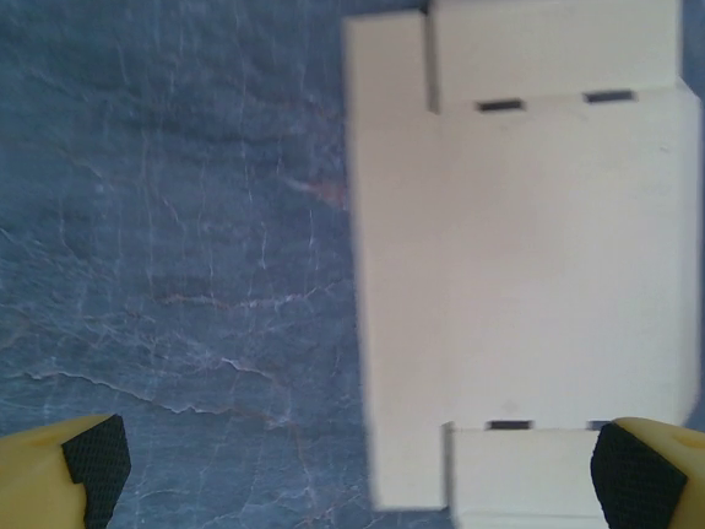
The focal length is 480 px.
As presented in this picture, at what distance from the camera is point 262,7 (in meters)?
0.196

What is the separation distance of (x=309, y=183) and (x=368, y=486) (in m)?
0.149

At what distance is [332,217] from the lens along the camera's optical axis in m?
0.218

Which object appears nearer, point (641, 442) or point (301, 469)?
point (641, 442)

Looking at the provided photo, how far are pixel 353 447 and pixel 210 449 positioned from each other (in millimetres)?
70

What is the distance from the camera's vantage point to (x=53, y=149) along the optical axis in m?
0.161

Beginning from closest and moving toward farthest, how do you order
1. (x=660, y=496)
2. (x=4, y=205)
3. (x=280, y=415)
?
(x=660, y=496), (x=4, y=205), (x=280, y=415)

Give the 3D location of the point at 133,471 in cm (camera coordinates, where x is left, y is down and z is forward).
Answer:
(8.2, 7.7, 18.0)

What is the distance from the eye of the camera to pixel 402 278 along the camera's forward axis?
0.782 feet

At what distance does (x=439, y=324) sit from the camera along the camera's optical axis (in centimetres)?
24.3

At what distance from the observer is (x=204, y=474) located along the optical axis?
0.637 ft

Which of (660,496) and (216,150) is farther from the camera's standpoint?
(216,150)

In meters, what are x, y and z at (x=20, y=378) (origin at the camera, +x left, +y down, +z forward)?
(0.110, 0.038, 0.160)

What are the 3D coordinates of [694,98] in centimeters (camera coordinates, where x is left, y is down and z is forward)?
(-28.0, -13.6, 38.7)

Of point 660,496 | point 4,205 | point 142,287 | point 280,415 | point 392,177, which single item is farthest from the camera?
point 392,177

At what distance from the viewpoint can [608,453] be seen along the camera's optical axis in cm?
8.9

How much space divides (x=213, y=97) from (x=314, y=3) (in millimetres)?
64

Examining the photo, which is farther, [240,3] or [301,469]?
[301,469]

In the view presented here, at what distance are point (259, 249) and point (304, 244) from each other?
21mm

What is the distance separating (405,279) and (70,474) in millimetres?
179

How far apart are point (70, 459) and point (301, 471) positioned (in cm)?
15.5

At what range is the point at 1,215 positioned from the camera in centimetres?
15.5

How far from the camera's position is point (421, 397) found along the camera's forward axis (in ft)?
0.804
